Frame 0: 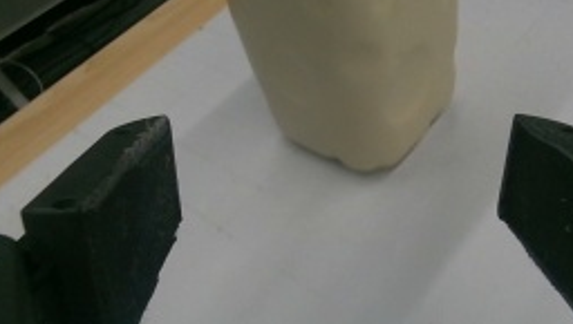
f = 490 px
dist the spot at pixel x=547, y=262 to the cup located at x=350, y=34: 11.5 cm
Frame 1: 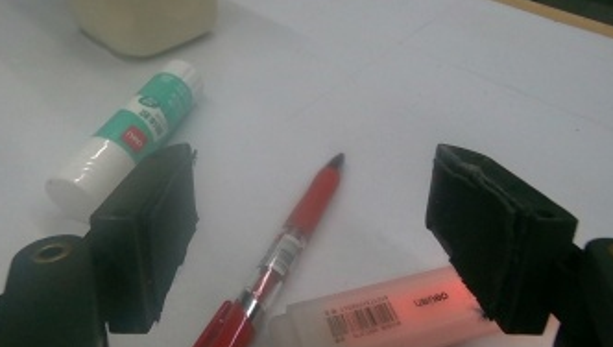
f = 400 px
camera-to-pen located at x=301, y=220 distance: 16.5 cm
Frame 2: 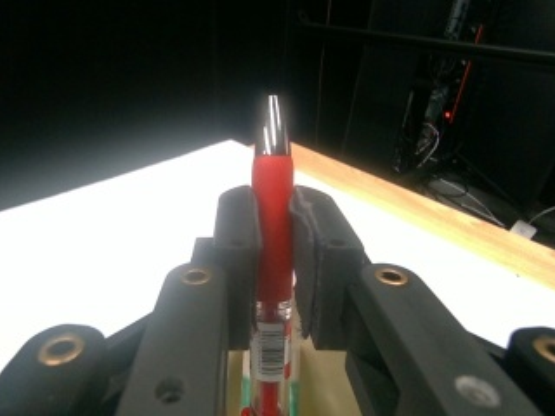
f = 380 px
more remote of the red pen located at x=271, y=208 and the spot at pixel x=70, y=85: the spot at pixel x=70, y=85
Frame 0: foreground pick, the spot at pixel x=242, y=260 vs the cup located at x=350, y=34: the cup located at x=350, y=34
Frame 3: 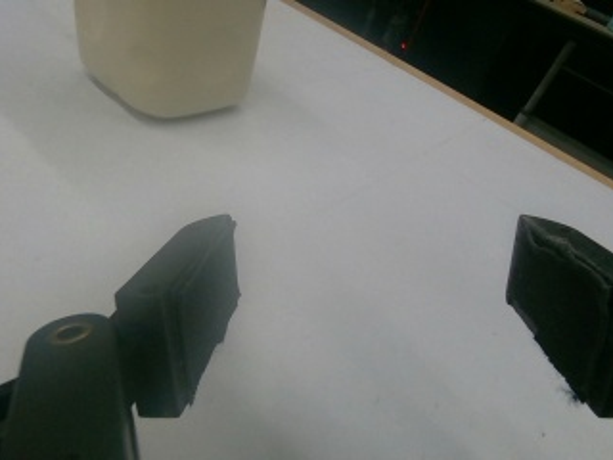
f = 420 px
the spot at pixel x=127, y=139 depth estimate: 22.5 cm
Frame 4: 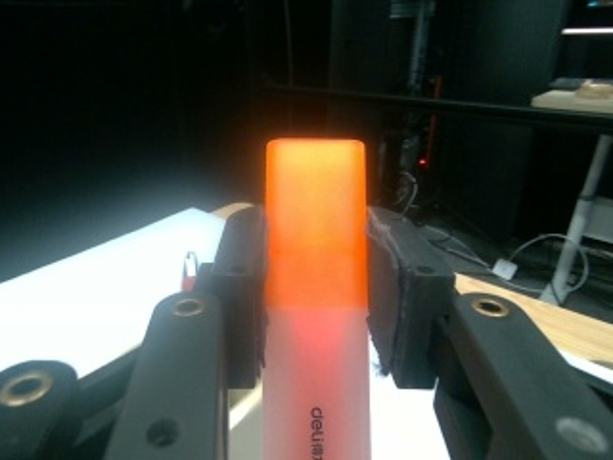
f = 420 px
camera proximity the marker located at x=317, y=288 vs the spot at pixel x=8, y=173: the marker located at x=317, y=288
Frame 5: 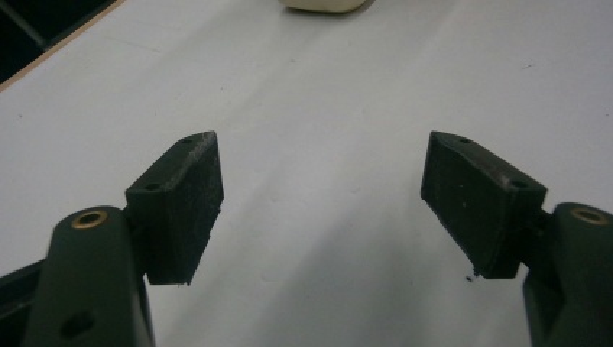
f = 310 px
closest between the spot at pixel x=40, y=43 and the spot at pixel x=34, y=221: the spot at pixel x=34, y=221
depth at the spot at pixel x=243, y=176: 16.0 cm
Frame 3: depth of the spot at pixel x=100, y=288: 15.4 cm
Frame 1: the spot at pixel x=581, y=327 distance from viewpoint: 6.6 cm
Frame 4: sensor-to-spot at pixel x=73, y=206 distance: 109.6 cm
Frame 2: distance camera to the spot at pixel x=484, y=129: 170.3 cm
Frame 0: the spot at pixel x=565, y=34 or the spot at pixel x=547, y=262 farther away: the spot at pixel x=565, y=34
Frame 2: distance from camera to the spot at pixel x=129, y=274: 31.2 cm
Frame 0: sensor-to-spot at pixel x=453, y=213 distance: 22.0 cm
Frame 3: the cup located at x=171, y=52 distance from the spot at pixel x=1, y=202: 10.3 cm
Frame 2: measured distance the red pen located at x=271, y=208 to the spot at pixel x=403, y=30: 148.1 cm
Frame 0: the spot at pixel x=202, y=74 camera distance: 34.0 cm
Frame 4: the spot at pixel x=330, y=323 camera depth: 9.6 cm
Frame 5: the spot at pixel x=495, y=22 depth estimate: 17.2 cm
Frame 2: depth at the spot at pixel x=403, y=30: 136.8 cm
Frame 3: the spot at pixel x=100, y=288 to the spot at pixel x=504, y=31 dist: 166.7 cm
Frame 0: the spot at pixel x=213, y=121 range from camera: 30.5 cm
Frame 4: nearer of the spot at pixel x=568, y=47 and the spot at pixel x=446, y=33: the spot at pixel x=568, y=47
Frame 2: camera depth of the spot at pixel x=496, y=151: 165.6 cm
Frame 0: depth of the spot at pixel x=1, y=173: 35.2 cm
